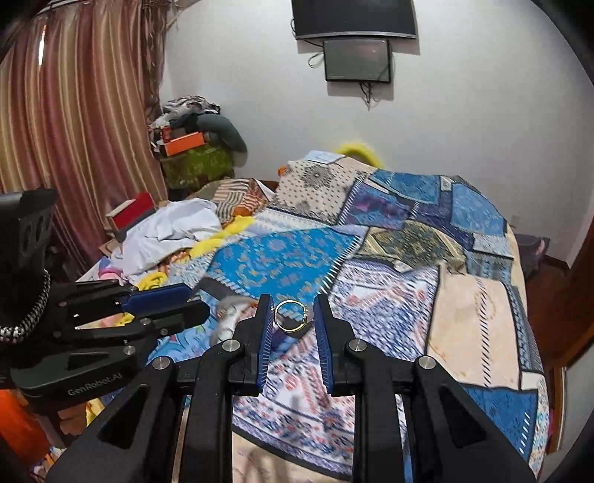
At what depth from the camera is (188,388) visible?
0.208ft

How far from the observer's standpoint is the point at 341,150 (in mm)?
1394

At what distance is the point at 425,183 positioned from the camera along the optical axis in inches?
27.64

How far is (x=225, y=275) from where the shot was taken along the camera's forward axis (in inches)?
14.84

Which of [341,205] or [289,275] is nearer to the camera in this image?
[289,275]

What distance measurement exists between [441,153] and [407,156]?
231 mm

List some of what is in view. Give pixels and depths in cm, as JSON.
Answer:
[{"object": "orange box", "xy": [184, 143], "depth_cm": 135.1}]

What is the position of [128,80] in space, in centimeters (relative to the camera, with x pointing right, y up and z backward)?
(-130.4, 133.9, -113.8)

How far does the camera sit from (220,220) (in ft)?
3.36

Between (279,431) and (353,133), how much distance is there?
1518 millimetres

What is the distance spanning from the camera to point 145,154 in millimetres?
1466

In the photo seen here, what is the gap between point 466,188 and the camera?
60.0cm

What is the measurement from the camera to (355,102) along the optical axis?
3.868 ft

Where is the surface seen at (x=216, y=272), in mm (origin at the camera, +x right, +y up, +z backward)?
(-126, -47, -383)

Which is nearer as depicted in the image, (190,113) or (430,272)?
(430,272)

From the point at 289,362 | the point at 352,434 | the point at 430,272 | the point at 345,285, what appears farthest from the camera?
the point at 345,285

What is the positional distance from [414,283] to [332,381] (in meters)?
0.27

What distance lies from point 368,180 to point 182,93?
197.5cm
